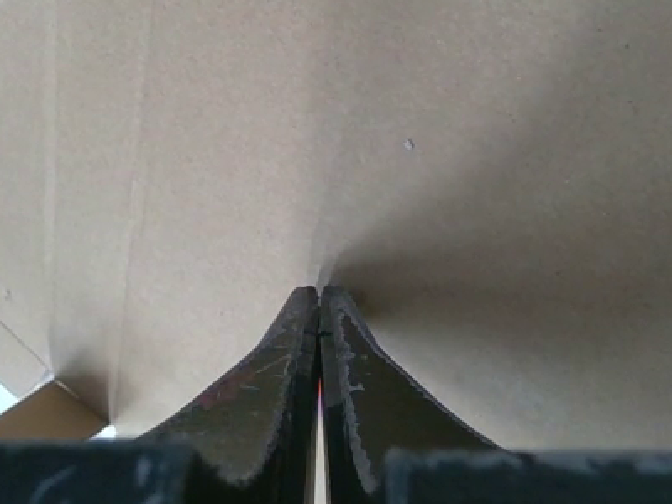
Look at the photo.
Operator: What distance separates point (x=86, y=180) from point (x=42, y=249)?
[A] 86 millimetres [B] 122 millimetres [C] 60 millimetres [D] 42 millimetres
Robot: D
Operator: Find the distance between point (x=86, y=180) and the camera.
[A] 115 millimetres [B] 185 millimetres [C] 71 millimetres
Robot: B
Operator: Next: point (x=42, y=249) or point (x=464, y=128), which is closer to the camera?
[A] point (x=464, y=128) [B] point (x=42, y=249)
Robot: A
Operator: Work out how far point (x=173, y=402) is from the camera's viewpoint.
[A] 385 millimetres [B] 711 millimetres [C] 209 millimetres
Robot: C
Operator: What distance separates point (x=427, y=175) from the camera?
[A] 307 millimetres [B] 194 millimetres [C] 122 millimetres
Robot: C
